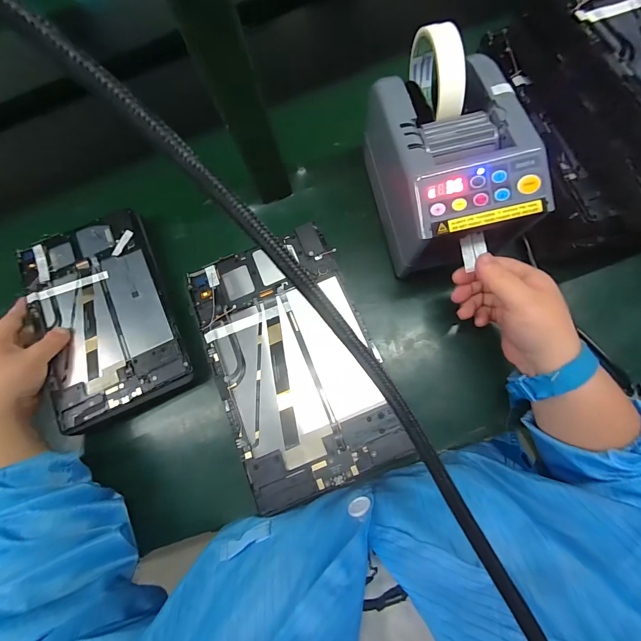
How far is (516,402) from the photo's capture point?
0.986ft

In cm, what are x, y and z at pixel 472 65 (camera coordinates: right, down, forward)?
(13.4, -22.4, 28.2)

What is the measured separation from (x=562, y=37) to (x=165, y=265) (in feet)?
1.509

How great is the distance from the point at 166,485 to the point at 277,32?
1259 mm

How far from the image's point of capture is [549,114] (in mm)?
316

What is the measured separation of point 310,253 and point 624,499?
321mm

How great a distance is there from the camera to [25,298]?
37.3 cm

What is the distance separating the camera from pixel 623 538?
18.4cm

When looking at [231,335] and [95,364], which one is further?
[95,364]

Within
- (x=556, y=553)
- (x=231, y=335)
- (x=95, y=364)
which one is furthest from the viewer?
(x=95, y=364)

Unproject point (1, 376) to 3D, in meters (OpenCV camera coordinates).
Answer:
(-0.317, 0.056, 0.319)

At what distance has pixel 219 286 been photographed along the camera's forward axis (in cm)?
32.5

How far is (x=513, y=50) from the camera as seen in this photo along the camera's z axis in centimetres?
32.8

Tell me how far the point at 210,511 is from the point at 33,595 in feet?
0.463

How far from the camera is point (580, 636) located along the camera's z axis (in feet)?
0.500

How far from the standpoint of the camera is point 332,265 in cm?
31.7

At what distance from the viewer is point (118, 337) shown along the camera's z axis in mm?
366

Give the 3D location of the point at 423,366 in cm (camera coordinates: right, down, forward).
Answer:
(11.3, 5.0, 35.1)

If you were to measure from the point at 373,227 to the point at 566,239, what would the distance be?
0.643 ft

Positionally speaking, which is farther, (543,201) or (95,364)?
(95,364)

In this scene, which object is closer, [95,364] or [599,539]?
[599,539]

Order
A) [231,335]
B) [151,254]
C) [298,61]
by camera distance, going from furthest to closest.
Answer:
[298,61], [151,254], [231,335]

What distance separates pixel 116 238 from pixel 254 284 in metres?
0.214
